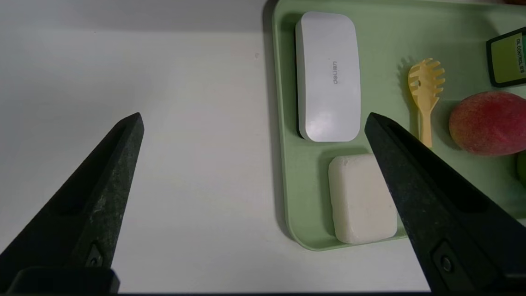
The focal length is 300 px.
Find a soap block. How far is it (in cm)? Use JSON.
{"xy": [365, 210], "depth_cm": 28.9}
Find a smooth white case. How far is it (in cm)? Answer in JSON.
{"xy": [328, 62], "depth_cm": 28.9}
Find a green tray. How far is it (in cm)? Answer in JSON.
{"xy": [412, 29], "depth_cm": 35.6}
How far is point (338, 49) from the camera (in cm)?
29.4
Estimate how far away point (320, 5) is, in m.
0.332
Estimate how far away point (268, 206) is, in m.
0.300
